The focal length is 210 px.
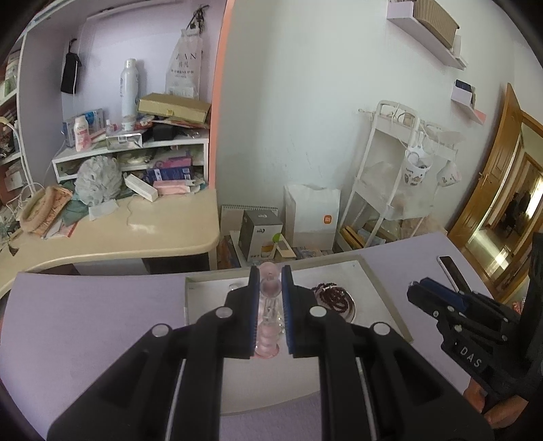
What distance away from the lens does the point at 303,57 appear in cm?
53.1

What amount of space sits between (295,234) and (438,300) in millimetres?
744

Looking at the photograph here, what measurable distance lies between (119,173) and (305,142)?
2.098 ft

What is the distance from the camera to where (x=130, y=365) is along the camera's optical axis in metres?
0.041

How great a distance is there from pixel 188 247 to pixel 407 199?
691mm

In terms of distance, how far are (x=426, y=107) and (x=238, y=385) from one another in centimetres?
123.9

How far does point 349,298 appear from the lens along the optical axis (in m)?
0.297

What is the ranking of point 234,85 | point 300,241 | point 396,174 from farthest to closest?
1. point 300,241
2. point 396,174
3. point 234,85

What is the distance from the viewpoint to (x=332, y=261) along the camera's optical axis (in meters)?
0.342

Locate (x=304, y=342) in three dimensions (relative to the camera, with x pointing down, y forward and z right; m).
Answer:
(0.041, 0.062, 0.011)

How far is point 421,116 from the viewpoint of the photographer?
0.746 m

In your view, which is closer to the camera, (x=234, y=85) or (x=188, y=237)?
(x=188, y=237)

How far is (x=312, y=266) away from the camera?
13.04 inches

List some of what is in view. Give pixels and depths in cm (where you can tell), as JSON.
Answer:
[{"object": "cluttered desk", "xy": [112, 234], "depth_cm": 33.3}, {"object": "pink bead bracelet", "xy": [268, 319]}]

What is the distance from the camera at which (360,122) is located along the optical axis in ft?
2.384

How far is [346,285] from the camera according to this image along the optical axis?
0.321m

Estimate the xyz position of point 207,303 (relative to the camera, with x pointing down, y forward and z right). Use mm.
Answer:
(111, 258, -85)
